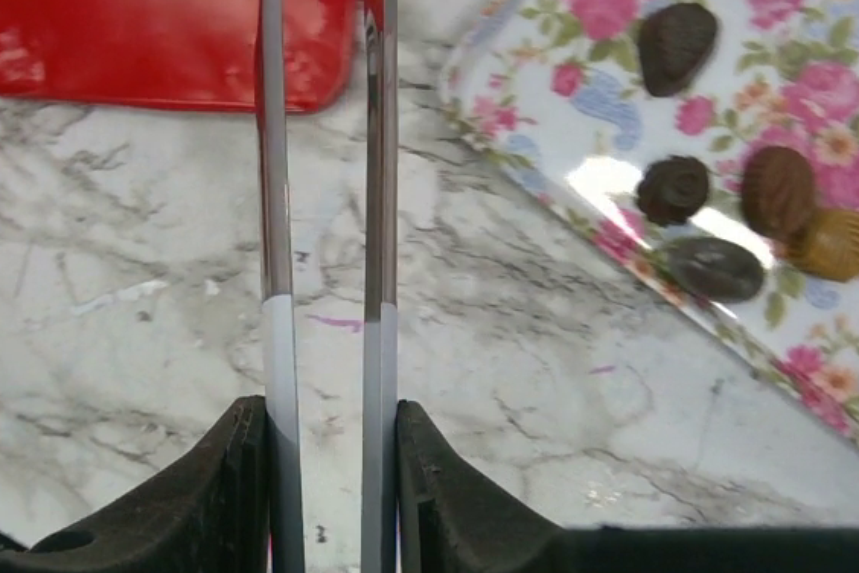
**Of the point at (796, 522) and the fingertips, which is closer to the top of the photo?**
The fingertips

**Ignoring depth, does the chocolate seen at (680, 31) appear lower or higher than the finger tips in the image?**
Higher

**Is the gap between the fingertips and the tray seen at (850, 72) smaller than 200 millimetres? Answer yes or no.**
No

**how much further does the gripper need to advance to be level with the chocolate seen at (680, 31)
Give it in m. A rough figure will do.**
0.17 metres

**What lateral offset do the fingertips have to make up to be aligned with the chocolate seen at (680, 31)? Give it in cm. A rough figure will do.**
Right: 13 centimetres

